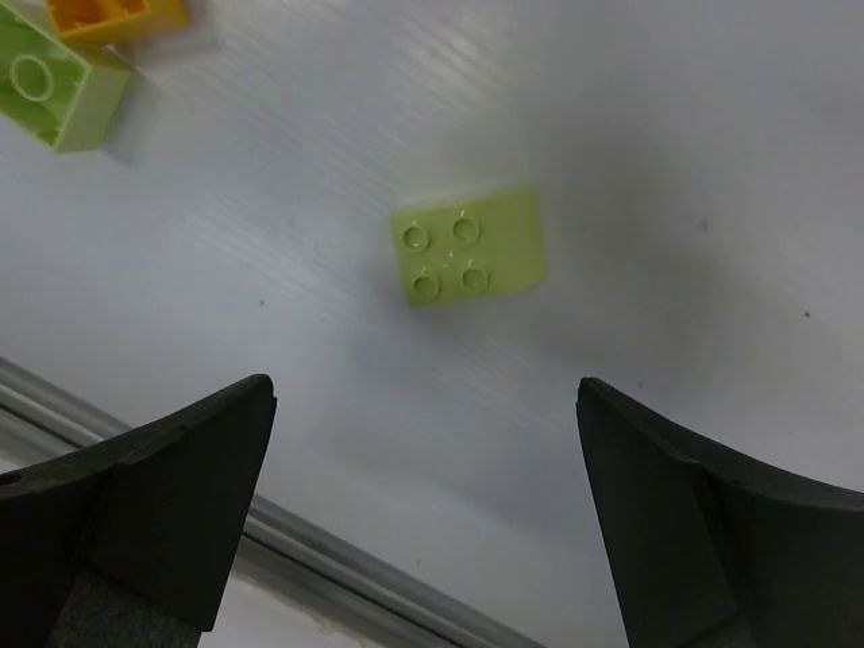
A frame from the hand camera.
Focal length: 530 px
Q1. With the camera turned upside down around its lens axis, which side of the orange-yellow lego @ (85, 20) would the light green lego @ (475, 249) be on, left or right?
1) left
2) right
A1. 1

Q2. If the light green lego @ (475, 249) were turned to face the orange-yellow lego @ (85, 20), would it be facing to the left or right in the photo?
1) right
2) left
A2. 2

